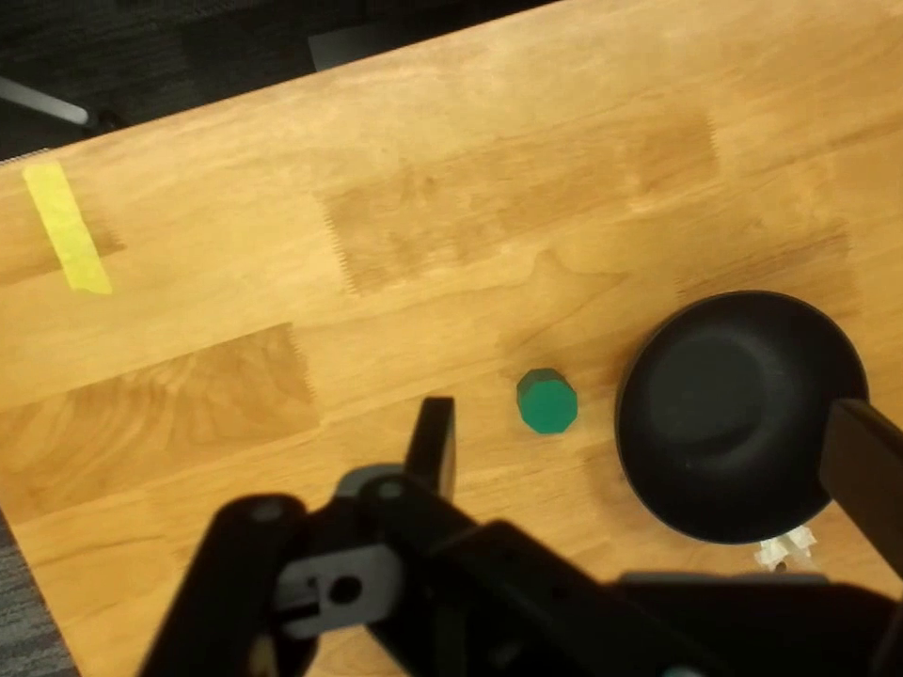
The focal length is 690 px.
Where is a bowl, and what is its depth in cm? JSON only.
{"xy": [737, 414], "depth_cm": 51.2}
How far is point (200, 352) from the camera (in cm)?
48.5
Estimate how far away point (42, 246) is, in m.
0.463
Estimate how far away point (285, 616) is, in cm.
10.5
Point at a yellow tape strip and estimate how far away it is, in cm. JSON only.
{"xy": [68, 228], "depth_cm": 46.2}
